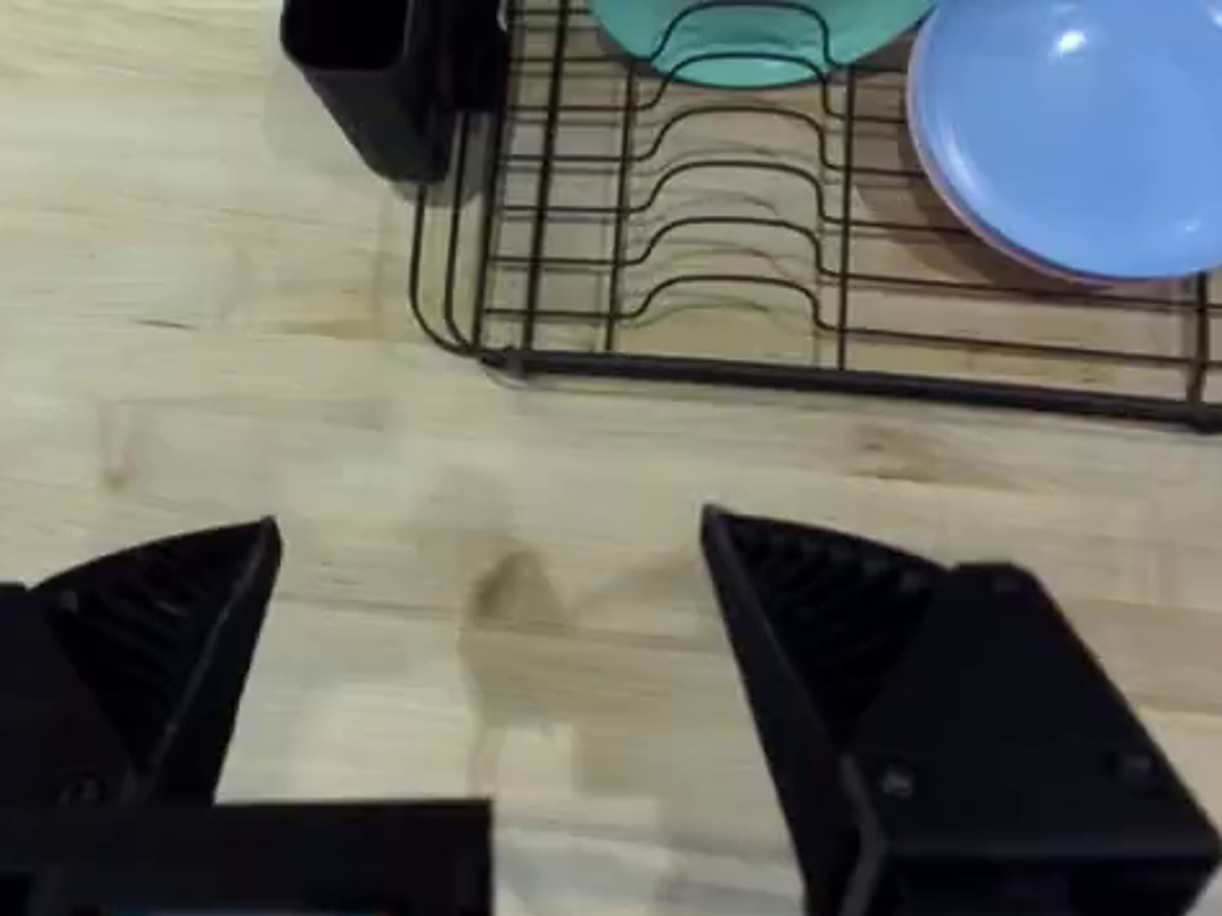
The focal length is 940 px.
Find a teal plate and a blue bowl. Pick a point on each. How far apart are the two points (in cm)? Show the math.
Teal plate: at (708, 47), depth ≈ 47.1 cm
Blue bowl: at (1097, 104), depth ≈ 44.0 cm
Offset across the image ≈ 17.9 cm
Depth offset = 47.1 − 44.0 = 3.1 cm
Total distance = √(offset across the image² + depth offset²) = √(17.9² + 3.1²) = 18.2 cm
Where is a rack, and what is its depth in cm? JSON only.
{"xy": [680, 232], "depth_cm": 47.9}
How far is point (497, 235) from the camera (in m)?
0.49
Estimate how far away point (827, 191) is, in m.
0.48
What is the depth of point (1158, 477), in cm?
43.9
